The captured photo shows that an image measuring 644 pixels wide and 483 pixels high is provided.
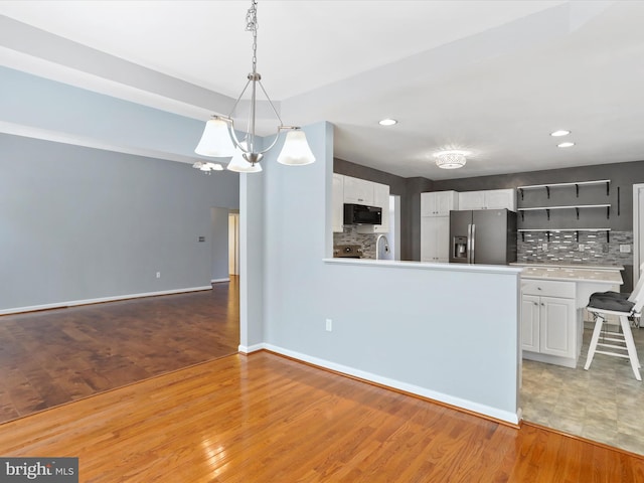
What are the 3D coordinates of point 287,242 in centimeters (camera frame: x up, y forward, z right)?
(-1, 372, -36)

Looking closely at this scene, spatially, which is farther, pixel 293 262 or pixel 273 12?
pixel 293 262

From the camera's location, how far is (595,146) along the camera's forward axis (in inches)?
172

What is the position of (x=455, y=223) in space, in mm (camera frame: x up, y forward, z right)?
(294, 5980, 2226)

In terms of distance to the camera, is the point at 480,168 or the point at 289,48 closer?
the point at 289,48

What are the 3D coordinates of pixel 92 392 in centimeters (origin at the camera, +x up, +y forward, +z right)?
(-121, 287, -184)

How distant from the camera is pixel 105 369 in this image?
133 inches

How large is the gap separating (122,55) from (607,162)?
246 inches

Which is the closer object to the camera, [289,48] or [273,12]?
[273,12]

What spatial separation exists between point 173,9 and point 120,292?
6176mm

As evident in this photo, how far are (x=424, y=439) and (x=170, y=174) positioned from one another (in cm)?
719

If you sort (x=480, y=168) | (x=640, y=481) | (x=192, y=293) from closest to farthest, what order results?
1. (x=640, y=481)
2. (x=480, y=168)
3. (x=192, y=293)

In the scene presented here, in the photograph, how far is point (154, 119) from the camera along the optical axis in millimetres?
3105

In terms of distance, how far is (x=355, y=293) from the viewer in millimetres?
3232

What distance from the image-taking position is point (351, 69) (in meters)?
2.78

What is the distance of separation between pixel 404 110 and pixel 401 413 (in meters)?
2.45

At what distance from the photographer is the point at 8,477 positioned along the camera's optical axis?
73.8 inches

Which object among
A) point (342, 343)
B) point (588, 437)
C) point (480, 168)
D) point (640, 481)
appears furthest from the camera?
point (480, 168)

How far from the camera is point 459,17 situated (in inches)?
82.1

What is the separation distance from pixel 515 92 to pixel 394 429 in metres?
2.61

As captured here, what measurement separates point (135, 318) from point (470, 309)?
4.86 metres

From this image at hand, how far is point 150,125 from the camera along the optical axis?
3080mm

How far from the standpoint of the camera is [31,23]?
7.29ft
